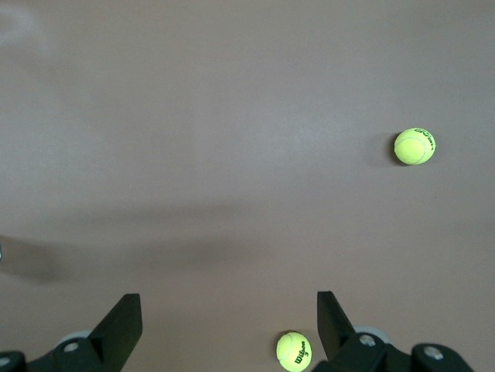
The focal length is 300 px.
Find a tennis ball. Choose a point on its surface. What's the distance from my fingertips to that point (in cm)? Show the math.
Where the fingertips would meet: pixel (229, 296), depth: about 16.4 cm
Tennis ball: pixel (414, 145), depth: about 52.4 cm
Forward = object depth - fingertip depth = 52.4 - 16.4 = 36.0 cm
Right of the fingertips: about 30.3 cm
Down from the fingertips: about -13.3 cm
Distance = sqrt(forward^2 + right^2 + down^2) = sqrt(36.0^2 + 30.3^2 + (-13.3)^2) = 48.9 cm
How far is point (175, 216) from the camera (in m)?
0.600
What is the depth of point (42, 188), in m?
0.599
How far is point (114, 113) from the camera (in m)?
0.583
